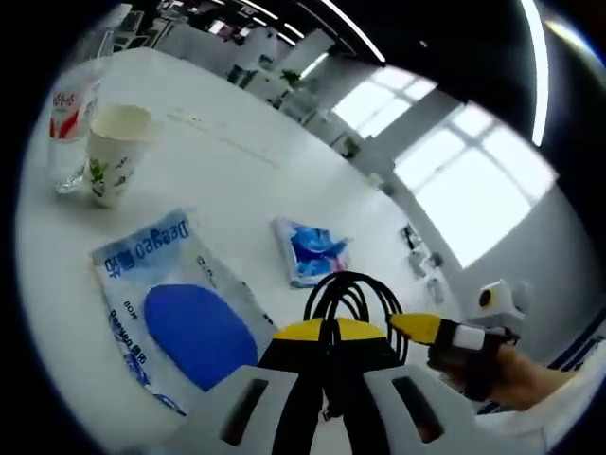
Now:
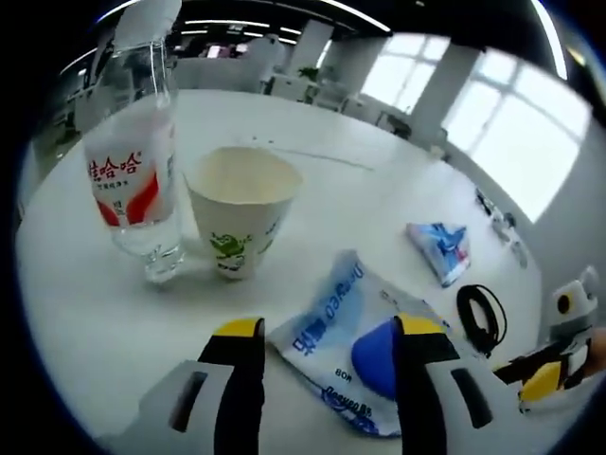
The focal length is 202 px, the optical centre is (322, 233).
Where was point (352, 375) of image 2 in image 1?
[139, 315]
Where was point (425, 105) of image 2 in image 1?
[386, 137]
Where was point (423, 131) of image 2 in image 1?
[372, 159]
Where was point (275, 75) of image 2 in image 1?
[258, 68]
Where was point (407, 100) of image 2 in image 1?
[371, 128]
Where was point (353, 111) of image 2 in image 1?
[316, 125]
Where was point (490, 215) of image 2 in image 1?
[411, 249]
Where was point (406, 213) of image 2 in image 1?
[292, 212]
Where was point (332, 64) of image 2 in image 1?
[317, 77]
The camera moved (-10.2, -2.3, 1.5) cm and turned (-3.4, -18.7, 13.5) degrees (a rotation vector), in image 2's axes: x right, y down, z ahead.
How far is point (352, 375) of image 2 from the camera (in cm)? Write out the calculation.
Same point in image 1: (139, 315)
Lens distortion: too large to triangulate
Depth by eye ≈ 11.5 cm
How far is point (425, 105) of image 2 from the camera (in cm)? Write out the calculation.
Same point in image 1: (386, 137)
Lens distortion: too large to triangulate
Depth by eye ≈ 232.0 cm
